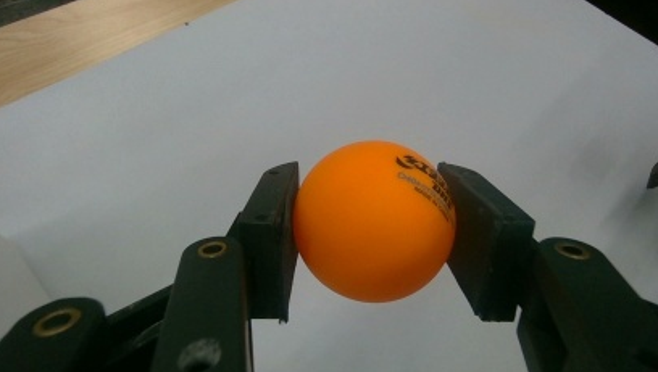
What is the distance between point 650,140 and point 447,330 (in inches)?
11.34

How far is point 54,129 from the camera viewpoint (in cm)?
25.2

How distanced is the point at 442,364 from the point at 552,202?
164 millimetres

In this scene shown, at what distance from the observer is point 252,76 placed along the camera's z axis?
0.970ft

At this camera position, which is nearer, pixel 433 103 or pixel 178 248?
pixel 178 248

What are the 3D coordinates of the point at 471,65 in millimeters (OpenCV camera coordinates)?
(140, -118, 340)

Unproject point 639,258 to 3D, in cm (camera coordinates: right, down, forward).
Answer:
(24.5, 5.7, 27.1)

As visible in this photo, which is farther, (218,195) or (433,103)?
(433,103)

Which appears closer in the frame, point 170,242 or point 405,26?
point 170,242

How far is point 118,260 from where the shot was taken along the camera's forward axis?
21.9 centimetres

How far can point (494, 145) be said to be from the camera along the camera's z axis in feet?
0.985

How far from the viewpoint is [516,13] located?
0.385 m

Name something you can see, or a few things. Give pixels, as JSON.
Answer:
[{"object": "orange ping-pong ball", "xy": [373, 219]}]

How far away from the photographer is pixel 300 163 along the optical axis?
0.265m

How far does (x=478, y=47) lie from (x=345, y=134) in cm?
18.4

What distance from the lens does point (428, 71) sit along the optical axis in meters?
0.327

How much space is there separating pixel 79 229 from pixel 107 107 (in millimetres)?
97

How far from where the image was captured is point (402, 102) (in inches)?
12.05
